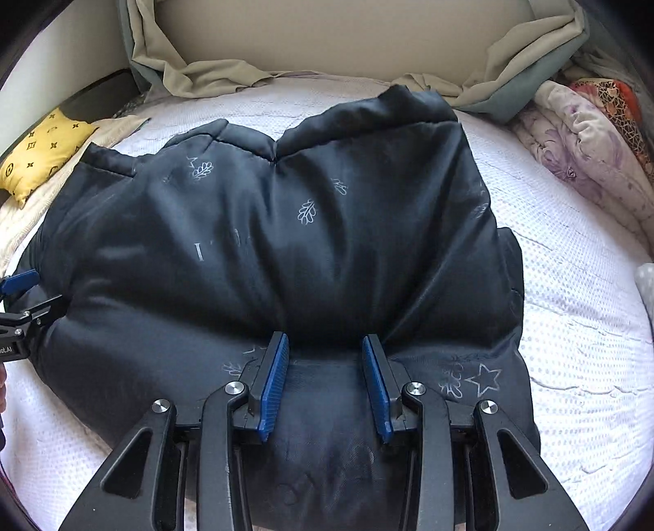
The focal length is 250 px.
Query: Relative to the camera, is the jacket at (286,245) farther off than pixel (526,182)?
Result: No.
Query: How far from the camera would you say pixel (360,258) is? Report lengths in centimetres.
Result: Maybe 12cm.
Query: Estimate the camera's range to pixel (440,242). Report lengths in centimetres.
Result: 12cm.
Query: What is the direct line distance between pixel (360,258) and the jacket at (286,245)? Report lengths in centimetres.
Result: Best guess: 4cm.
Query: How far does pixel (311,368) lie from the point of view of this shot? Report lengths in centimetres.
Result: I'd say 12cm.
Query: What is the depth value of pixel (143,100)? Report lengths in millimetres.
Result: 645mm or so.
